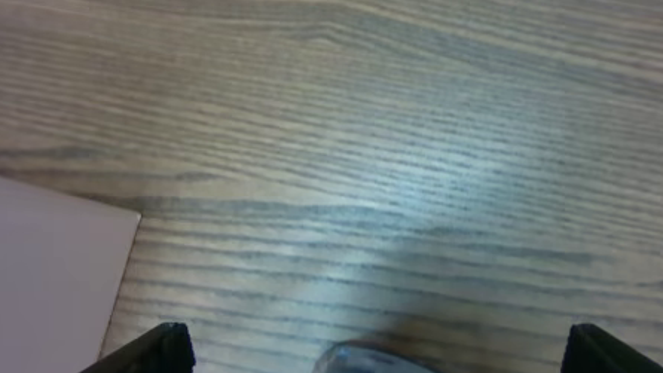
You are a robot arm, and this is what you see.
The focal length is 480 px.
Q1. The spot at pixel column 214, row 341 is less than 55 cm from camera, true?
A1. Yes.

Q2. The spot at pixel column 421, row 222 is less than 30 cm from camera, true?
A2. Yes.

Q3. The spot at pixel column 454, row 55 is less than 20 cm from camera, true?
A3. No.

Q4. The spot at pixel column 94, row 283 is less than 10 cm from camera, true?
A4. No.

